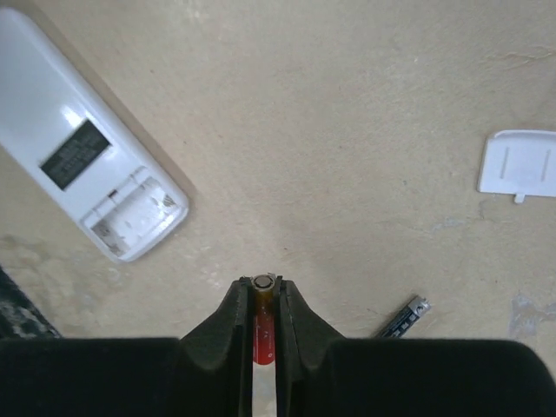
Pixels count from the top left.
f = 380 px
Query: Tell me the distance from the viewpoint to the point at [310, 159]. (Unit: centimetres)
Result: 20.9 cm
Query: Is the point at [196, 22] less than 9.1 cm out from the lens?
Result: No
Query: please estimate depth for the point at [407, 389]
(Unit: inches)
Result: 1.2 in
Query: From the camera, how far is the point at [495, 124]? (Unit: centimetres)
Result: 20.8 cm
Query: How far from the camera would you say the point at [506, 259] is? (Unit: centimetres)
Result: 22.5 cm
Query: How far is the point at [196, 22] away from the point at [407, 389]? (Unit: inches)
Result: 8.0 in
